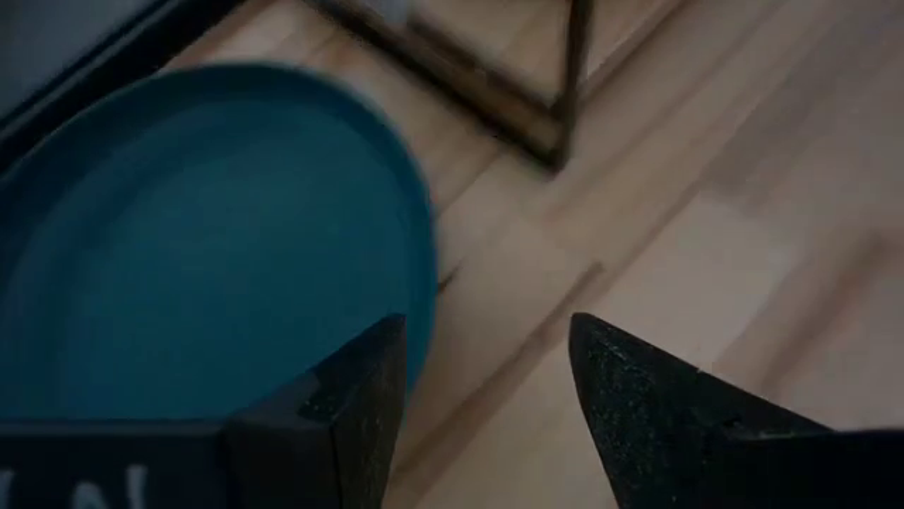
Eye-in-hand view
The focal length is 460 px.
Prompt: how much do we translate the arm in the plane normal to the approach direction to target the blue plate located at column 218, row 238
Tell me briefly.
Response: Roughly 10.6cm left and 0.1cm up.

Prompt: How far past the fingertips, in the pointing direction, is the blue plate? Tell me briefly.
Response: Around 7.9cm forward.

